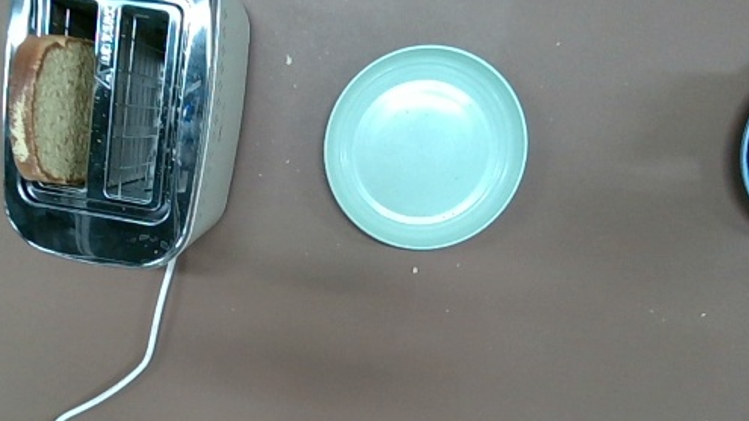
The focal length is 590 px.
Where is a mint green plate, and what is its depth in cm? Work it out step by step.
Location: (427, 127)
Edges: (426, 46), (426, 249)
Size in pixels = 249 - 46 = 203 px
Actual size ≈ 19.9 cm
Depth = focal length × actual size / size in pixels = 590 × 19.9 / 203 = 57.8 cm
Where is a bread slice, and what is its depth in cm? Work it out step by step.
Location: (53, 67)
Edges: (44, 183), (55, 35)
Size in pixels = √((55 - 44)² + (183 - 35)²) = 148 px
Actual size ≈ 10.2 cm
Depth = focal length × actual size / size in pixels = 590 × 10.2 / 148 = 40.7 cm
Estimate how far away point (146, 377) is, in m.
0.682
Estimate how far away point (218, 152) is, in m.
0.507
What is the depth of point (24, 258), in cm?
65.6
